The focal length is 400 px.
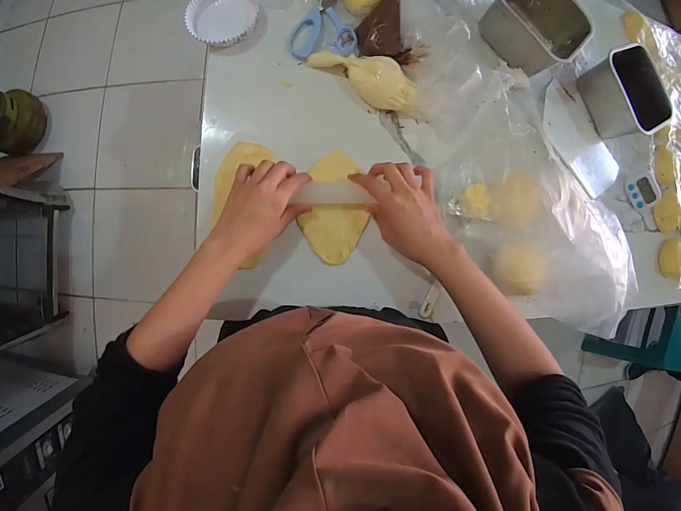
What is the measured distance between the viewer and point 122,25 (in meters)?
1.21

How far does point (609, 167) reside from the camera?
0.53 metres

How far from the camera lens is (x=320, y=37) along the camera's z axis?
47.8cm

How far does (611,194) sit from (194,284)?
2.094 ft

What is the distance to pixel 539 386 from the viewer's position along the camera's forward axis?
0.36m

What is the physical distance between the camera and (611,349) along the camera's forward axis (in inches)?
55.68

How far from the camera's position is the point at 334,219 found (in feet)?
1.61

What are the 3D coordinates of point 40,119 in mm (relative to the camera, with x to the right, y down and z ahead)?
(-1104, -505, 1085)

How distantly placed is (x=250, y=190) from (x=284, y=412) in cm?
27.1

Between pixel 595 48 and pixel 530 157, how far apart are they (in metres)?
0.33

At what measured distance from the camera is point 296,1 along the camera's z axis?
463 mm

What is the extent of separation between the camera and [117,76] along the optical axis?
1.21 m

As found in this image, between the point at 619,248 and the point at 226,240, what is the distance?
20.79 inches

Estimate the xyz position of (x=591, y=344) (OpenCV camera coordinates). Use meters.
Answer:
(1.110, 0.394, 1.440)

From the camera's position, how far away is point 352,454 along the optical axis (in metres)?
0.18

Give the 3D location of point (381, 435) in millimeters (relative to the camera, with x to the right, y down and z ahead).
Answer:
(24, 96, 194)

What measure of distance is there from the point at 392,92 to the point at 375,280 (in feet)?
0.79
